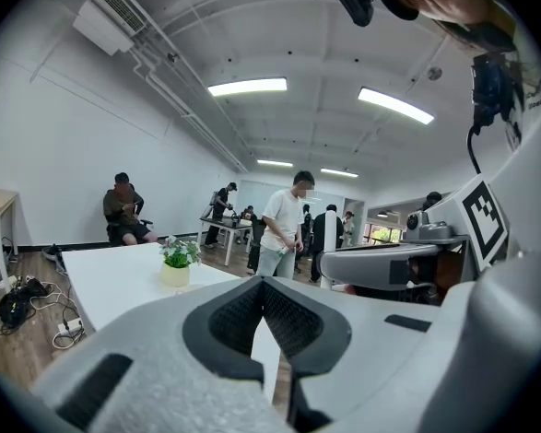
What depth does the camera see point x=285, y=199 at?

1.44 metres.

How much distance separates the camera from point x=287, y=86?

1.41 metres.

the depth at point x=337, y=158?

4.75 metres.

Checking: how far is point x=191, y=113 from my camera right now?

2.05 metres.

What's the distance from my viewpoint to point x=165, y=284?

0.43 metres.

